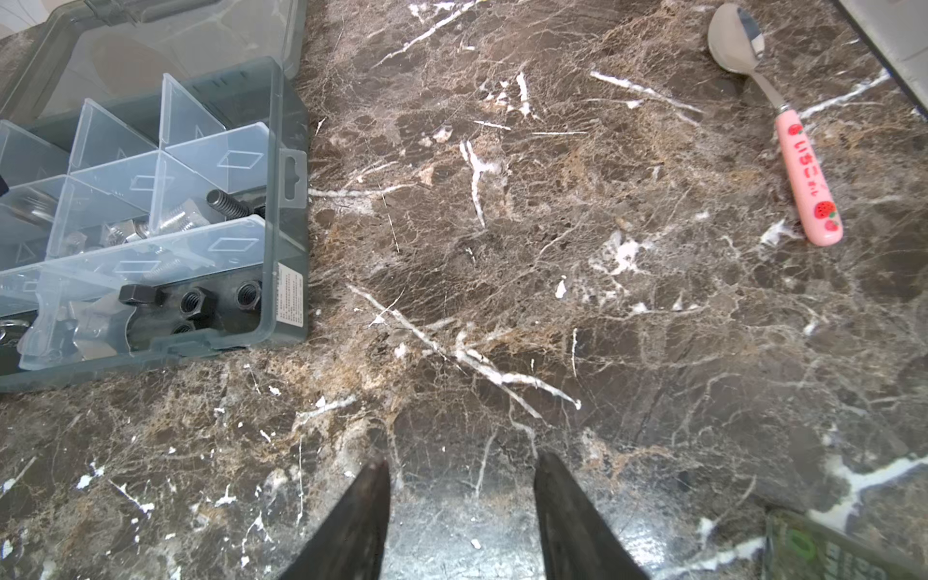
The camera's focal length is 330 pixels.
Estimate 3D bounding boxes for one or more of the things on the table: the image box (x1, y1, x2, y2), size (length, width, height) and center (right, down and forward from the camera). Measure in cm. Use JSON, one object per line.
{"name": "pink handled spoon", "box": [708, 3, 843, 246], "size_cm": [17.6, 3.4, 1.8], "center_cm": [20.5, -11.0, 21.5]}

